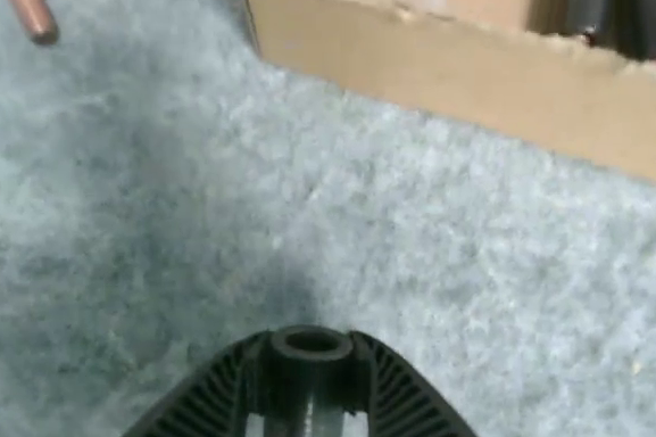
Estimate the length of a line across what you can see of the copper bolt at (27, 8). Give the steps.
Real size ~ 1.0 cm
Endpoints: (17, 14), (44, 0)
Size in pixels = sqrt((44 - 17)**2 + (14 - 0)**2) = 30 px
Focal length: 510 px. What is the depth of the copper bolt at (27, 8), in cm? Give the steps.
Distance = focal length * real size / size in pixels = 510 * 1.0 / 30 = 17.0 cm
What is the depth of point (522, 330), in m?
0.153
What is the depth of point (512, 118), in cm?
15.7
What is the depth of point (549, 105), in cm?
14.4
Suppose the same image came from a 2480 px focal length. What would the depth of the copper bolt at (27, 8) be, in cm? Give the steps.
Distance = focal length * real size / size in pixels = 2480 * 1.0 / 30 = 82.7 cm
